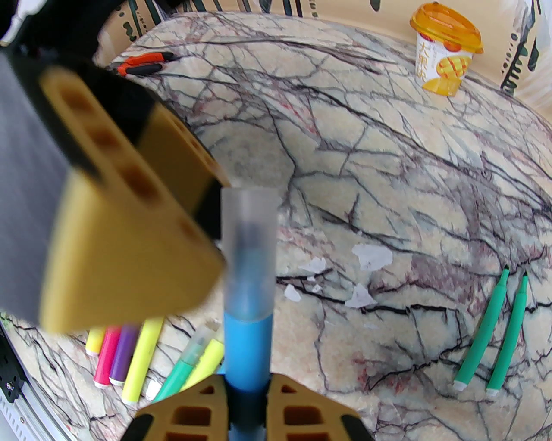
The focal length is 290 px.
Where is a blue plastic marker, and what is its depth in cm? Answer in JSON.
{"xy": [250, 212], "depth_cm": 7.0}
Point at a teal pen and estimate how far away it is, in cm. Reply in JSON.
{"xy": [194, 349], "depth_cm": 21.3}
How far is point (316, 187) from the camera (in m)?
0.26
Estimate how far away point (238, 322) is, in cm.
7.5
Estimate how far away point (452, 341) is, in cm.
17.7
